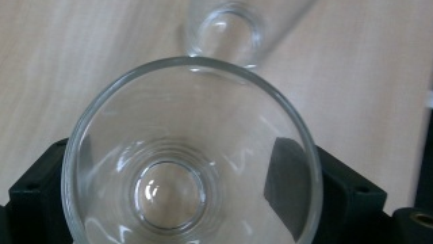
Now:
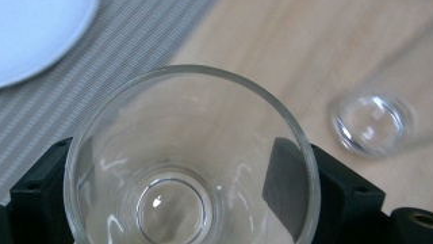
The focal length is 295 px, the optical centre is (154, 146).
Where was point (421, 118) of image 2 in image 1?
[277, 20]
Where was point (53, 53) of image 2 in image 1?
out of view
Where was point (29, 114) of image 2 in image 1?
out of view
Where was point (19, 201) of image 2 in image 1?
on the gripper
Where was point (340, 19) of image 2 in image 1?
out of view
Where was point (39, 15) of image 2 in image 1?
out of view
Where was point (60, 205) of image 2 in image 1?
on the gripper
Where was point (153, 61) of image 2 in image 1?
out of view
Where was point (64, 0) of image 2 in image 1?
out of view
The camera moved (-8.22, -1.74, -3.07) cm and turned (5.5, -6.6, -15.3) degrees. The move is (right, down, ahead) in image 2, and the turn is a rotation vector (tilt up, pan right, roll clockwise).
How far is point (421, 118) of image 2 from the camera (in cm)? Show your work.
Match in image 1: (277, 20)
Lens distortion: small
With the camera's turn undone = (277, 20) rotated by (-5.5, 6.6, 15.3) degrees = (341, 87)
Disparity in x = 341 - 421 = -80 px
Pixels from centre = 341 - 154 = 187 px
Depth = (focal length * move right - pixels from centre * move ahead) / disparity = (295 * (-8.22) - 187 * (-3.07)) / (-80) = (-2424.9 - (-574.09)) / (-80) = -1850.81 / (-80) = 23.1 cm
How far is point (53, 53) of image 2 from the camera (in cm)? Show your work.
Match in image 1: out of view, so can't triangulate
Depth by eye: about 24.4 cm
